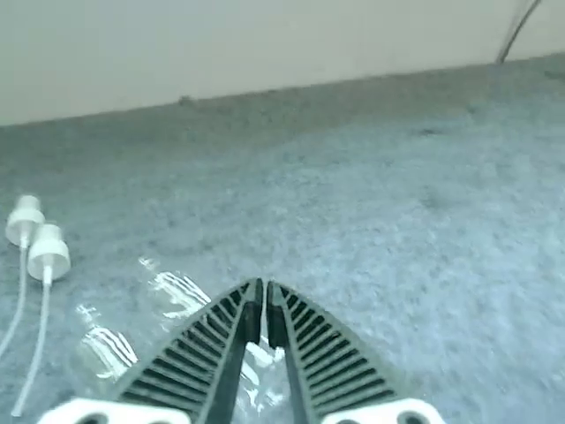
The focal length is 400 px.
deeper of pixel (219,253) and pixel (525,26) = pixel (525,26)
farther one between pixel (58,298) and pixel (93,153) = pixel (93,153)
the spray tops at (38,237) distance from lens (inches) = 10.2
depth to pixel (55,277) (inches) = 9.8
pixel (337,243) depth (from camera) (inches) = 10.6
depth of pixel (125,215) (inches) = 11.6
